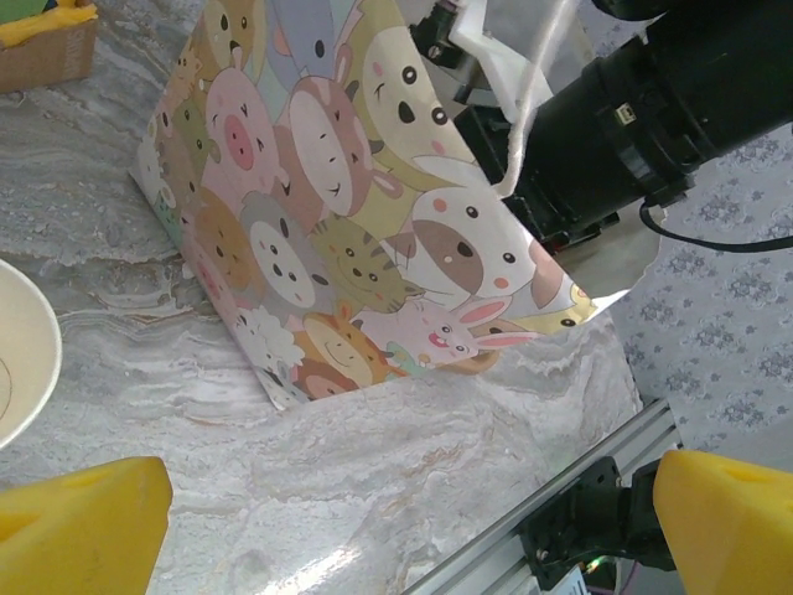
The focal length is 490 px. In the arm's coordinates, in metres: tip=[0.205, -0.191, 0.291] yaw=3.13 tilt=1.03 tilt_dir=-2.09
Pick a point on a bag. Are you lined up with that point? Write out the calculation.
Bag: pixel (359, 237)
Spot straight below the gripper: (127, 495)
Gap right in the picture ≈ 0.036 m
Gap up in the picture ≈ 0.102 m
Picture right, in the arm's axes = (cos(yaw), sin(yaw)) = (cos(3.13), sin(3.13)) = (-1.000, 0.012)
Picture up, in the arm's axes = (-sin(yaw), cos(yaw)) = (-0.012, -1.000)
Move = gap right × picture right + gap up × picture up = 0.036 × (-1.000, 0.012) + 0.102 × (-0.012, -1.000) = (-0.037, -0.102) m
Target = tip + move = (0.205, -0.191) + (-0.037, -0.102) = (0.168, -0.293) m
Distance to move = √((-0.037)² + (-0.102)²) = 0.109 m
Lined up (within 0.02 m)? 0.109 ≥ 0.02, so no
